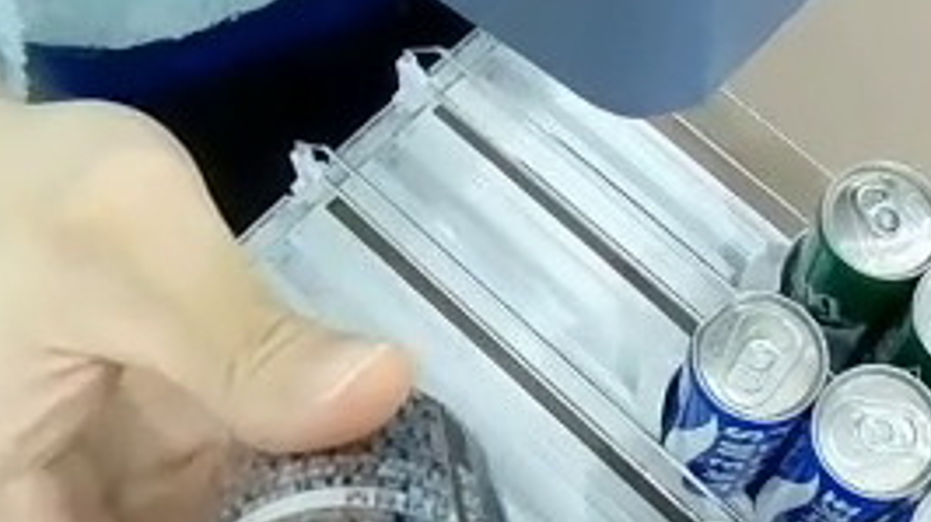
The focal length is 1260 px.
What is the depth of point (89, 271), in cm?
20.1
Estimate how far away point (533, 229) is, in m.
0.63
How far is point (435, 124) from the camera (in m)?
0.65
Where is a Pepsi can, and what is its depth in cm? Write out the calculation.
Location: (866, 453)
Endpoints: (807, 422), (891, 506)
Size in pixels = √((891 − 807)² + (506 − 422)²) = 119 px
True size ≈ 4.4 cm
Distance = focal length × true size ÷ size in pixels = 1260 × 4.4 ÷ 119 = 46.6 cm
